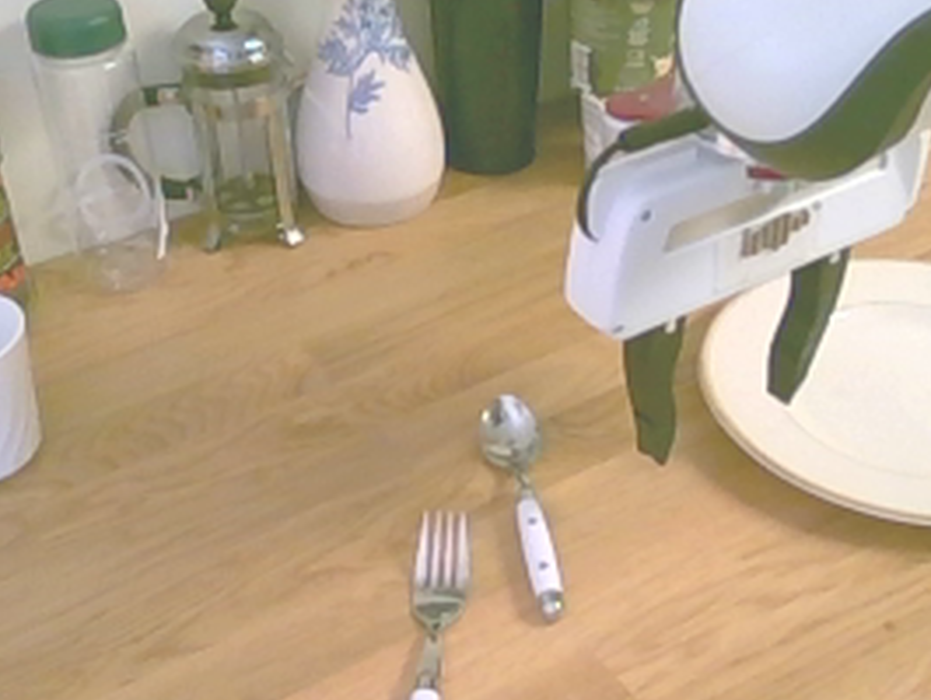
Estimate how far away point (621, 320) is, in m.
0.61
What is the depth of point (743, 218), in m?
0.62
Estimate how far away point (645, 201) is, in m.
0.58
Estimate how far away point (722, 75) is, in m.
0.45
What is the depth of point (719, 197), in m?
0.60
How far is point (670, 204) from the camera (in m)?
0.59
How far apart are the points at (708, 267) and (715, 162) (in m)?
0.05
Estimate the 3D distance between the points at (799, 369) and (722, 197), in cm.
15.0
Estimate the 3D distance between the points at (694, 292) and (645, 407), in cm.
8.0
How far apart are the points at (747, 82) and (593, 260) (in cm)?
16.3
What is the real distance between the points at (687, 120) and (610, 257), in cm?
6.7
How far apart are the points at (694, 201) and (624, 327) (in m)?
0.06
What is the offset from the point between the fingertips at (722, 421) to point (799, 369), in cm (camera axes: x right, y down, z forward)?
3.9, -2.8, -0.5
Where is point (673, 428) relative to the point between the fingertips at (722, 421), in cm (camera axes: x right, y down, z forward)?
-3.1, 0.2, -4.0
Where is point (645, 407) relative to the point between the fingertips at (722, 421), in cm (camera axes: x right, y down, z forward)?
-4.5, -0.9, -4.1
